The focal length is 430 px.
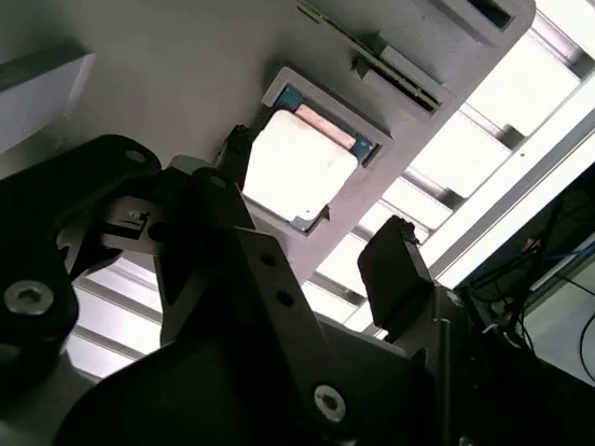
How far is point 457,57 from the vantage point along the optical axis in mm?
176

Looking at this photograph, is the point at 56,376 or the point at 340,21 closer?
the point at 56,376

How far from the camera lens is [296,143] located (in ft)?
0.591

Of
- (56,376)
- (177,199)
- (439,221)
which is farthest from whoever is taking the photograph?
(439,221)

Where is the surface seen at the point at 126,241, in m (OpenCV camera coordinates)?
(-0.040, 0.004, 0.098)

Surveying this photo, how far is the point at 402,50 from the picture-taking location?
0.175 meters

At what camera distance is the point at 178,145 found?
19.6 centimetres

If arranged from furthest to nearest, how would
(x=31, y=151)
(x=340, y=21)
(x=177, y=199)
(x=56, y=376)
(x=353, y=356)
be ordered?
1. (x=31, y=151)
2. (x=340, y=21)
3. (x=177, y=199)
4. (x=353, y=356)
5. (x=56, y=376)

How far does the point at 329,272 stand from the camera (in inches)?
9.62

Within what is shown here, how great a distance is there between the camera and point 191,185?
0.352 ft

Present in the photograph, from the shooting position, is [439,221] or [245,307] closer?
[245,307]

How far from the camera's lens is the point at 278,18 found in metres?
0.168

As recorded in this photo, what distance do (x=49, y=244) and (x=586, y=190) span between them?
48.37 inches

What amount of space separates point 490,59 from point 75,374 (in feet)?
0.604

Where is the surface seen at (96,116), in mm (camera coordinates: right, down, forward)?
(-90, -48, 189)

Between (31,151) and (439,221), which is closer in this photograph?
(31,151)

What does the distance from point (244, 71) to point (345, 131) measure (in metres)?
0.050

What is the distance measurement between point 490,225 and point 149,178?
0.613ft

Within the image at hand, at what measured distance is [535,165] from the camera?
210 mm

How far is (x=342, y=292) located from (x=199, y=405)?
0.197 meters

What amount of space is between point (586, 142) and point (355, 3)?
0.129 metres

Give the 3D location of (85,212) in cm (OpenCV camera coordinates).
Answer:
(-4.3, -0.2, 8.5)

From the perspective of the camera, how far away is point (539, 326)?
122.5cm
